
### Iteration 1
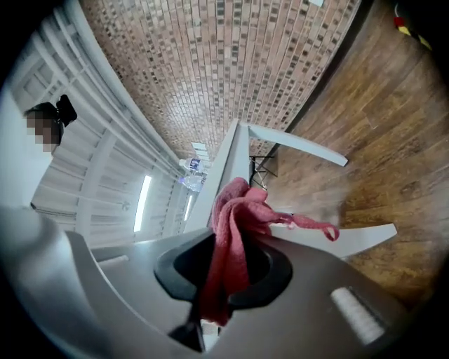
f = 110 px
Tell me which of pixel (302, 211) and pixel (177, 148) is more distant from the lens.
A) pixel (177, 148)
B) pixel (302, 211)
A
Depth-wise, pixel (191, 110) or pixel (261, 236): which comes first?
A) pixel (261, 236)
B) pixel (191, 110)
A
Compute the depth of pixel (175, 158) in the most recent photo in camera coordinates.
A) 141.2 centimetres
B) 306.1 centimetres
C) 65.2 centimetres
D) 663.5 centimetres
B
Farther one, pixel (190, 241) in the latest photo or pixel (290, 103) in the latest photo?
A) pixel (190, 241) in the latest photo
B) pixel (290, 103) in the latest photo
B

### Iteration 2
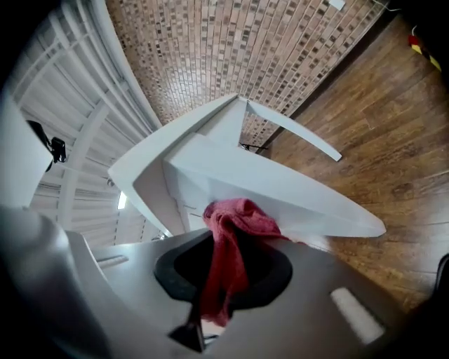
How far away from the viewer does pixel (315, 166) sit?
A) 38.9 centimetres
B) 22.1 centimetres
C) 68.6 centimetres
C

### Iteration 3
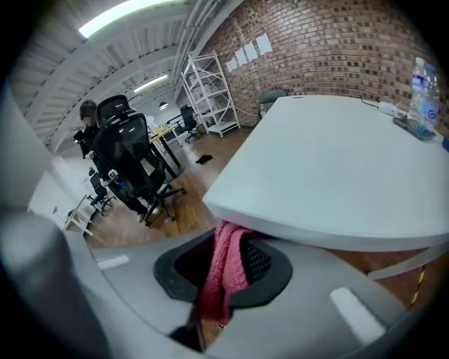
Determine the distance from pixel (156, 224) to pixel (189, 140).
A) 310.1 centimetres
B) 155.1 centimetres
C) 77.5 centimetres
A
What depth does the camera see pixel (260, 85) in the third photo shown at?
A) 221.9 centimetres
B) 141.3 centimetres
B
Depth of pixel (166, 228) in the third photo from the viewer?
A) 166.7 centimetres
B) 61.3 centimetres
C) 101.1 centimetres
C
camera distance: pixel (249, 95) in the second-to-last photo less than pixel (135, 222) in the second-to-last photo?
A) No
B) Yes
B
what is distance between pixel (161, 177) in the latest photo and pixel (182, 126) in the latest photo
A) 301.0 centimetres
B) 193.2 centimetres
A
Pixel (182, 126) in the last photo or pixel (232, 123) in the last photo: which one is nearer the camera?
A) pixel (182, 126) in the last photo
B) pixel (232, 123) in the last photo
B
